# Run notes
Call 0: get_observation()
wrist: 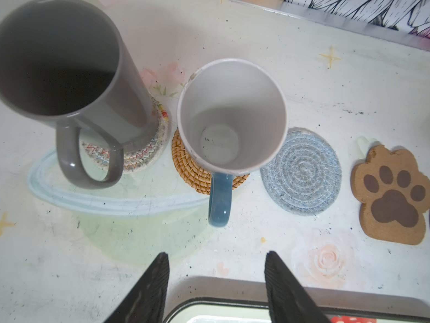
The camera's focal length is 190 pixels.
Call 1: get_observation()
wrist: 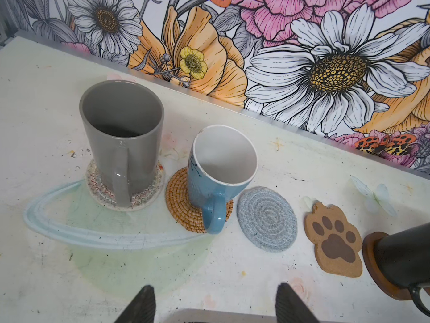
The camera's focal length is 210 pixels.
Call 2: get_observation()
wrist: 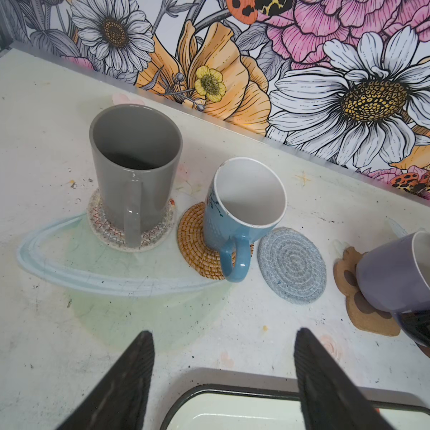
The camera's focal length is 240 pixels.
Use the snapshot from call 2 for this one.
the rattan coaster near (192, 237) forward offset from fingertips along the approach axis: 8 inches
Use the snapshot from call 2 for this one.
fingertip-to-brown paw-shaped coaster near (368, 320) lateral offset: Right 8 inches
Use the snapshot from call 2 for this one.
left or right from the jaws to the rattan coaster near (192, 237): Left
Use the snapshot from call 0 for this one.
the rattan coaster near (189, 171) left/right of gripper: Left
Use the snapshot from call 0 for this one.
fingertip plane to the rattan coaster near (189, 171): 5 inches
